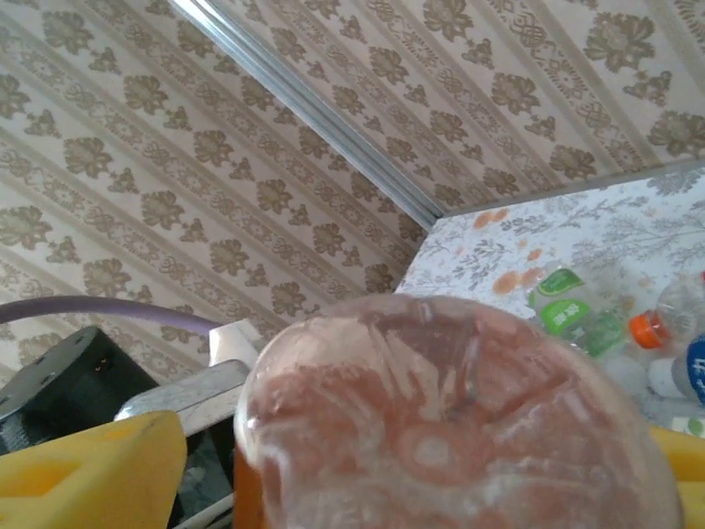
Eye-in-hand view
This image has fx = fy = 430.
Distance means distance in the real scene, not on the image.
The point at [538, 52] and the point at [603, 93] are 8.9 cm apart.
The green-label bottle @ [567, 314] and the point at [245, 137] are 62.0 cm apart.
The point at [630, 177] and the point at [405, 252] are 46.3 cm apart.
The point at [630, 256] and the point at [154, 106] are 73.5 cm apart.
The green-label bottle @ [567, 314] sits 40.6 cm from the camera.
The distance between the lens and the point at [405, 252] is 92.6 cm.
